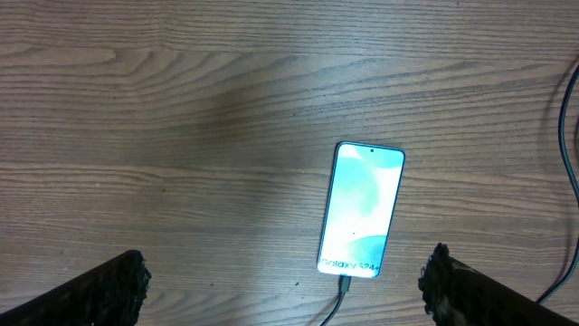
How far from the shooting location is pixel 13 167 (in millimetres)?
326

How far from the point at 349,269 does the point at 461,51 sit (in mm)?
269

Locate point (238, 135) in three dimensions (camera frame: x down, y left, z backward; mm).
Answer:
(-31, 56, -320)

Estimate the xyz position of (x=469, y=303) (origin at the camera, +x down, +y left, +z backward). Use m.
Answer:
(0.037, -0.047, -0.076)

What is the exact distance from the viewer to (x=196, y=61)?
0.30 m

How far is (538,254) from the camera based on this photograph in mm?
356

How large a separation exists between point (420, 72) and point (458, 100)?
0.05 meters

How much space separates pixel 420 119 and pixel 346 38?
117 millimetres

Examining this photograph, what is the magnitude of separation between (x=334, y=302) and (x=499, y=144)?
26.9cm

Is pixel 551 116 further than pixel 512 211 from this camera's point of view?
No

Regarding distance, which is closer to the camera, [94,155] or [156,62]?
[156,62]

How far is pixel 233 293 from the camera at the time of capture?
0.36 metres

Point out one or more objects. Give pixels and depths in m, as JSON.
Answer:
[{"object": "phone", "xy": [362, 210], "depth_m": 0.332}]

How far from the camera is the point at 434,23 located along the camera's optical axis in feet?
0.97

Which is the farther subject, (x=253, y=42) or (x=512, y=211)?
(x=512, y=211)

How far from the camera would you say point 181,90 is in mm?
308

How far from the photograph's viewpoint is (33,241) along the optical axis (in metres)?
0.35

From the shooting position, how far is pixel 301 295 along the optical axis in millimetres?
367
